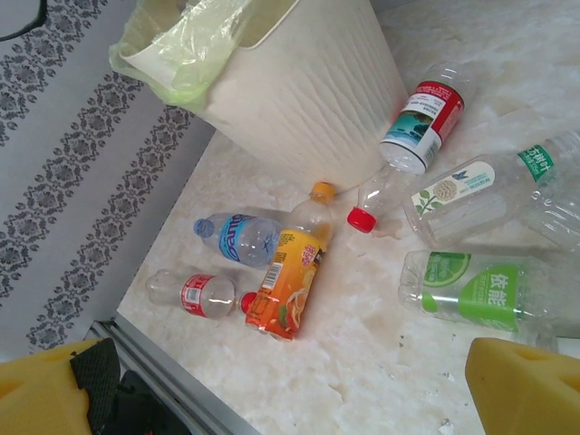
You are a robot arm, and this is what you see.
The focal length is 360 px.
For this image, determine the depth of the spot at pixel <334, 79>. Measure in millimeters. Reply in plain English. It's roughly 365 mm from the lens.
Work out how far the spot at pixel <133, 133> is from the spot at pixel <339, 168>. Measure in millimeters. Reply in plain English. Close to 525 mm.
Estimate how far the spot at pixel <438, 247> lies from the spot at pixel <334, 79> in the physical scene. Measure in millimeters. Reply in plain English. It comes to 208 mm.
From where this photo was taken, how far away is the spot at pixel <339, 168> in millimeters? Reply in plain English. Estimated at 458 mm.
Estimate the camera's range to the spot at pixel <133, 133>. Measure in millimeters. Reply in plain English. Roughly 771 mm.
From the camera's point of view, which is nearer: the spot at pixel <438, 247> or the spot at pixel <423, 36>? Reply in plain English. The closer one is the spot at pixel <438, 247>.
